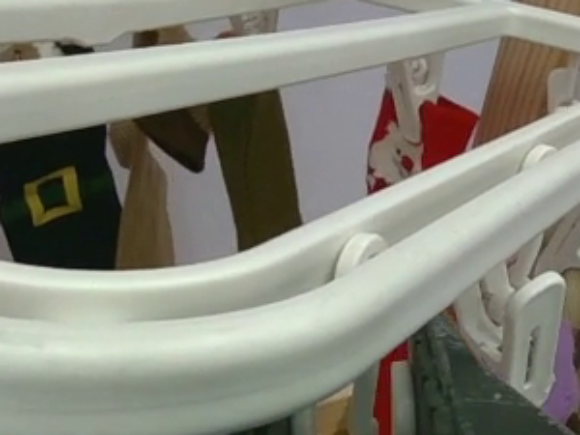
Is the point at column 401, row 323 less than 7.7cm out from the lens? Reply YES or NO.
NO
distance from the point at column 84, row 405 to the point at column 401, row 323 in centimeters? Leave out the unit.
4.5
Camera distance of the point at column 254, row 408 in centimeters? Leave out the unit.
9.4
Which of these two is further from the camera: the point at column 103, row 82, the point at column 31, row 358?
point at column 103, row 82
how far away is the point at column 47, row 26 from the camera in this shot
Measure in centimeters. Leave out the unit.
27.9
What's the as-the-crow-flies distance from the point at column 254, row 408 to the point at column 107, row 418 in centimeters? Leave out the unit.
1.6
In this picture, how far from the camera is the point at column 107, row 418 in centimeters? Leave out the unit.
8.7
